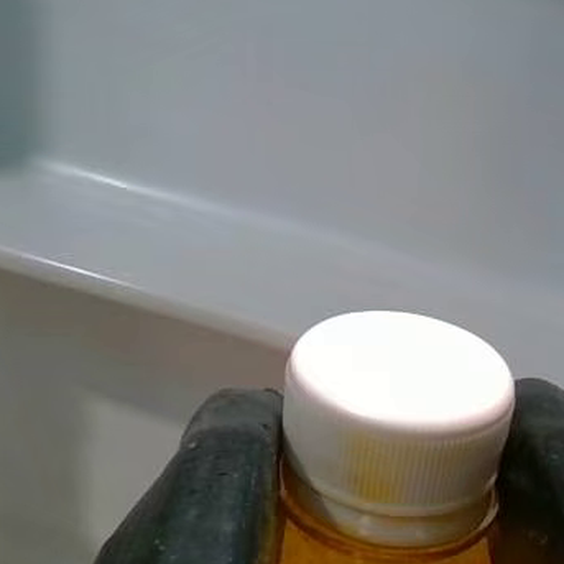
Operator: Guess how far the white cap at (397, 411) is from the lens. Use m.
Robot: 0.073 meters
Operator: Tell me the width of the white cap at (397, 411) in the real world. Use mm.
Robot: 26 millimeters
